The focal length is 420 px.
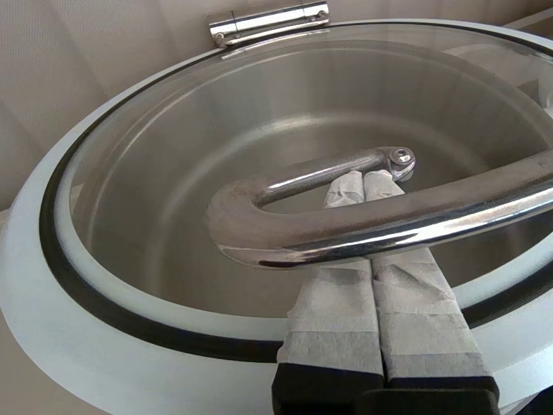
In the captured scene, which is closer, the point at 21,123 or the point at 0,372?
the point at 0,372

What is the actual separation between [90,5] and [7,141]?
152 mm

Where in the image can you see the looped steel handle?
(442,208)

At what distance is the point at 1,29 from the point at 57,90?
6.0cm

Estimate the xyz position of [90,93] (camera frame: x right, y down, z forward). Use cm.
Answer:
(-17.3, -10.7, 41.2)

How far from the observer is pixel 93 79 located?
405mm

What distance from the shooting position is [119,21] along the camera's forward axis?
381mm

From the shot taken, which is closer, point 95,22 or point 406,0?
point 95,22

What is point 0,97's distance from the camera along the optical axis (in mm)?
392

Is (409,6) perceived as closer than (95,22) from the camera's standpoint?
No

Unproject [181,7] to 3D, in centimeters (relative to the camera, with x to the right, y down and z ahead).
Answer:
(-8.4, -18.1, 38.8)

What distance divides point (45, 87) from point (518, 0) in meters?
0.534

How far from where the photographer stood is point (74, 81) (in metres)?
0.402

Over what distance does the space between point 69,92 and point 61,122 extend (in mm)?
33

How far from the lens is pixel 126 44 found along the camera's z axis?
395mm

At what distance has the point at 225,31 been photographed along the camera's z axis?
1.274 ft

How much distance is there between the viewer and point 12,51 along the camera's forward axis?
37.2 centimetres

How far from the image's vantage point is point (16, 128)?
0.413 meters
